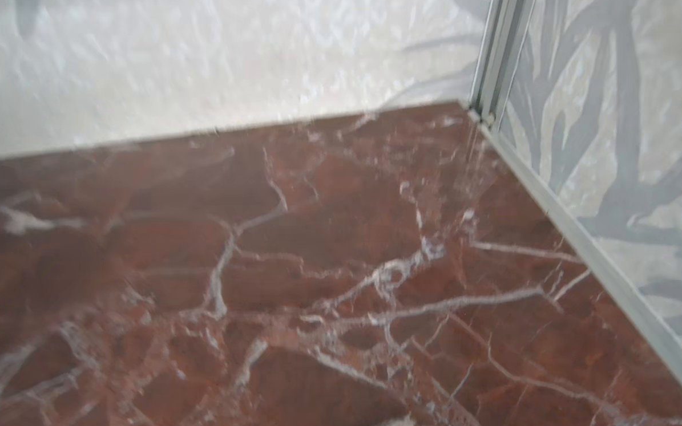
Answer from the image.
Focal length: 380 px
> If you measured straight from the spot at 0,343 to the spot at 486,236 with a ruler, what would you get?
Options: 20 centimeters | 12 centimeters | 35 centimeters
35 centimeters
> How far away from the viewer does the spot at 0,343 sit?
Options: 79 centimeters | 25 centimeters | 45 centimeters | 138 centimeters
25 centimeters
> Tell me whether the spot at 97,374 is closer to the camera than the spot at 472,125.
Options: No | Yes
Yes
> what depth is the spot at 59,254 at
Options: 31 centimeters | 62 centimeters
31 centimeters
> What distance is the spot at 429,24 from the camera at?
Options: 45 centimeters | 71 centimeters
45 centimeters
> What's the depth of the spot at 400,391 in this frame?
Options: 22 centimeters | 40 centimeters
22 centimeters
